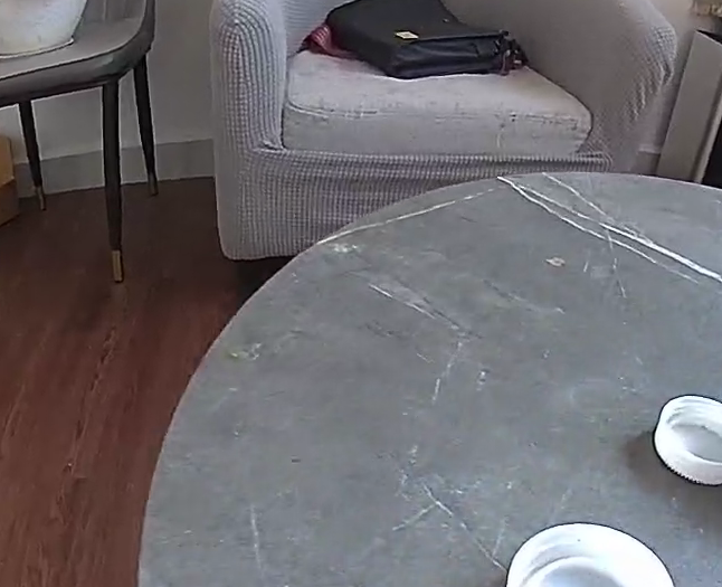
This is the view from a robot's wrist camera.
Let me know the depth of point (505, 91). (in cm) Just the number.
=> 108.1
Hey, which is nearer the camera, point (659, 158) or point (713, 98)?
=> point (713, 98)
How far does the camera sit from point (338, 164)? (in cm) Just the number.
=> 101.3
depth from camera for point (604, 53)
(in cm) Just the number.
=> 102.6
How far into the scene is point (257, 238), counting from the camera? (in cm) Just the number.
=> 109.7
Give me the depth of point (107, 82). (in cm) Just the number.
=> 109.6
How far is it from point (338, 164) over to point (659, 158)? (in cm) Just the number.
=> 102.8
